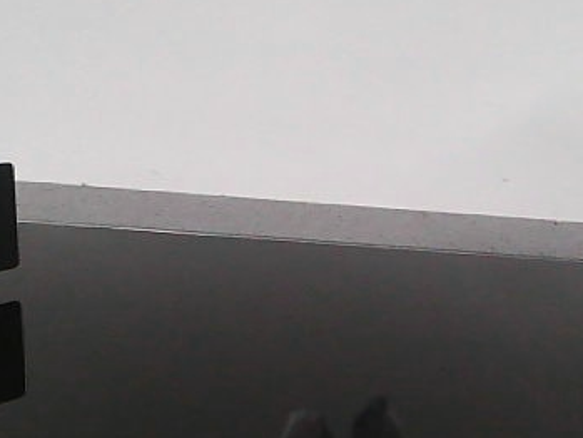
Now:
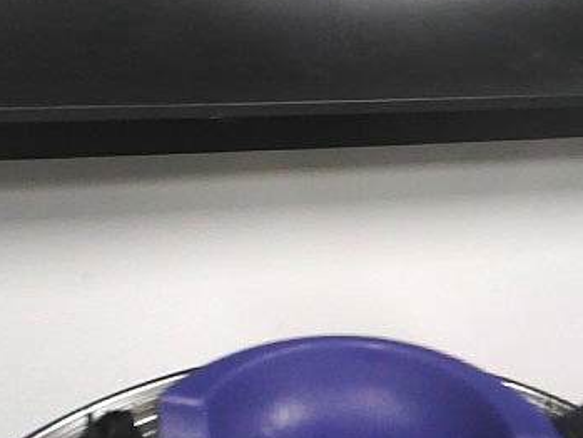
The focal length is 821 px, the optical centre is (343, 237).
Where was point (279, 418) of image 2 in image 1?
out of view
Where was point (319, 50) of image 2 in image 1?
out of view
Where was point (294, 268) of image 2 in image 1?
out of view
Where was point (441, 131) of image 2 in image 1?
out of view
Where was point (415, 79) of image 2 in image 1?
out of view
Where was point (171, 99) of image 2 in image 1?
out of view
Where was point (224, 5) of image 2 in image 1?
out of view
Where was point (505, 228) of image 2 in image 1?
out of view
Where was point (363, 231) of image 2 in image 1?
out of view
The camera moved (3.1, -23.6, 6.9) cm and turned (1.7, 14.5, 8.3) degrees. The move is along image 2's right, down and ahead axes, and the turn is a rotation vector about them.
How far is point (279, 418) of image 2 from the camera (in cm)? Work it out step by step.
Match in image 1: out of view, so can't triangulate
Estimated depth ≈ 11.6 cm
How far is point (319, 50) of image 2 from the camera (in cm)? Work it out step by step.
Match in image 1: out of view, so can't triangulate
Estimated depth ≈ 38.4 cm
